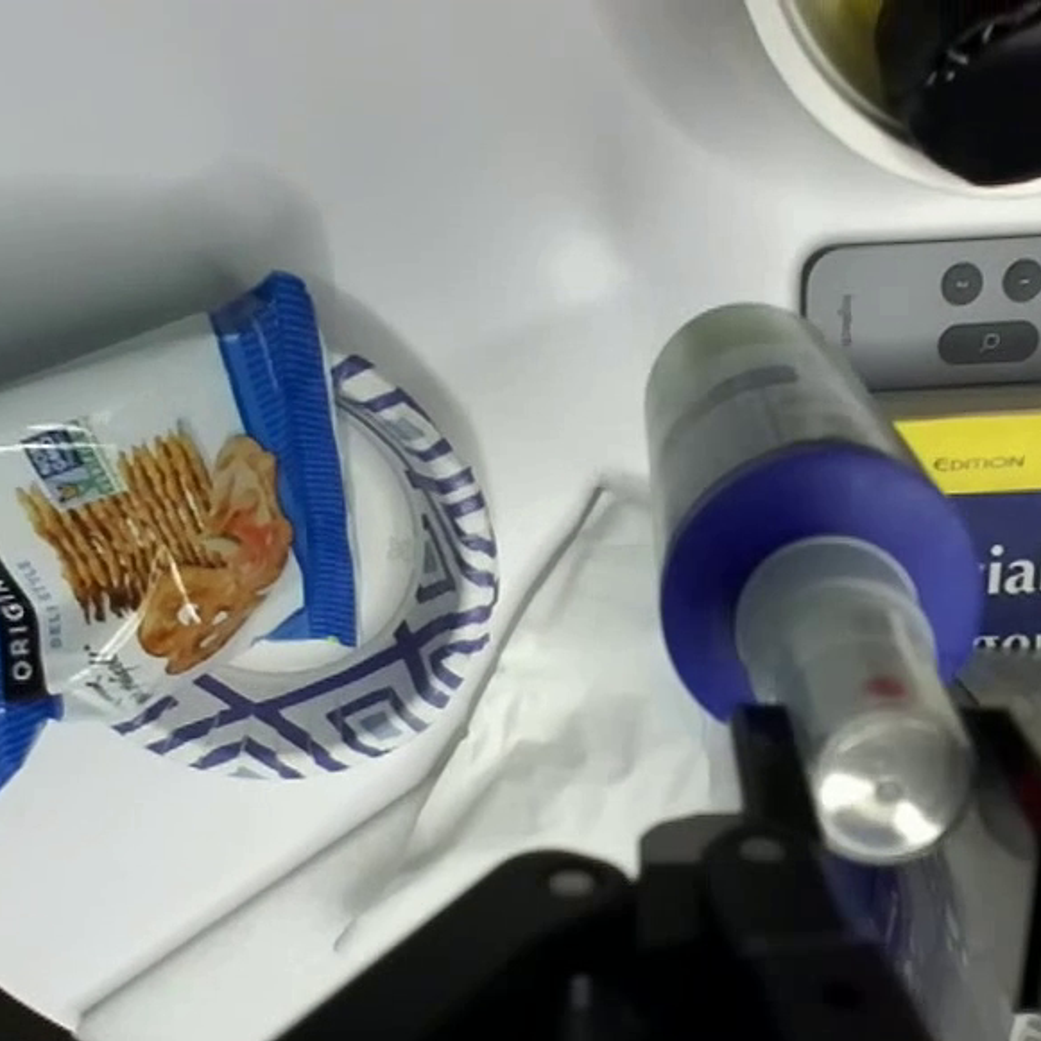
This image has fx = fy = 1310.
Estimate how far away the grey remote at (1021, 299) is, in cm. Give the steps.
Physical size ~ 4.5 cm
Edges: (1018, 235), (1027, 382)
Apparent size = sqrt((1027 - 1018)**2 + (382 - 235)**2) = 147 px
Distance = focal length * physical size / apparent size = 1310 * 4.5 / 147 = 40.1 cm
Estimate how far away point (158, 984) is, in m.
0.52
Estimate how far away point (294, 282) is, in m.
0.36
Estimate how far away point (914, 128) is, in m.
0.33
